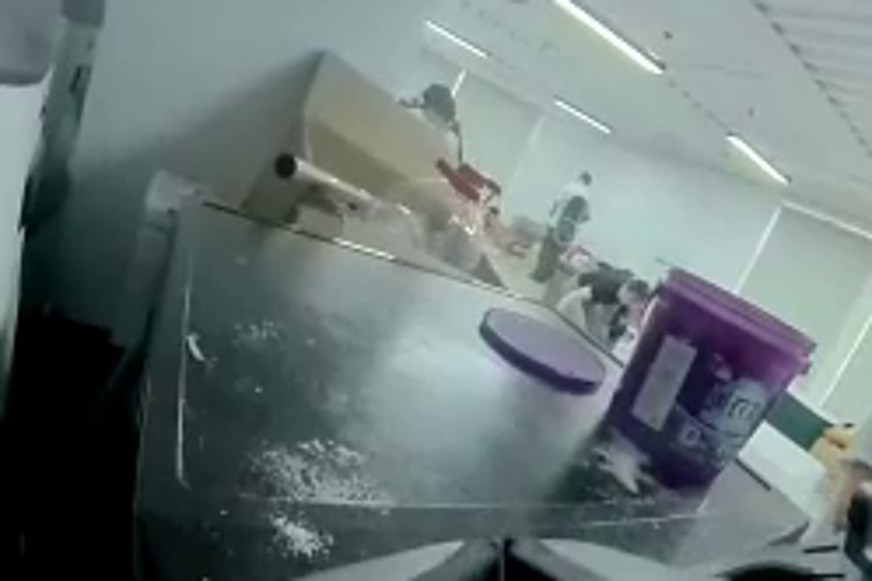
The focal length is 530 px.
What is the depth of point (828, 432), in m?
4.092
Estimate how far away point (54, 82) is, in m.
0.725
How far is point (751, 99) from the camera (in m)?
4.151
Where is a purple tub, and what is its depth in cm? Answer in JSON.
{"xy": [705, 386], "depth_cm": 43.7}
